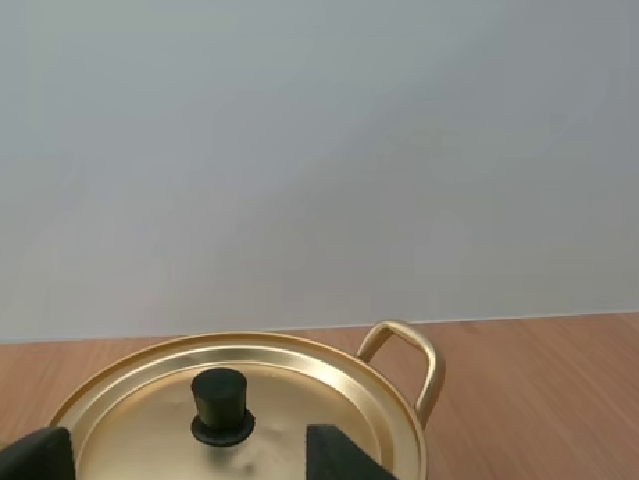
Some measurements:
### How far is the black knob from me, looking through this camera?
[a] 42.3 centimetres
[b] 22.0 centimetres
b

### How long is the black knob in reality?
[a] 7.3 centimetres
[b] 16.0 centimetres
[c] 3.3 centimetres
c

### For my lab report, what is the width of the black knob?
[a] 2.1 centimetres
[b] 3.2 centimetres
a

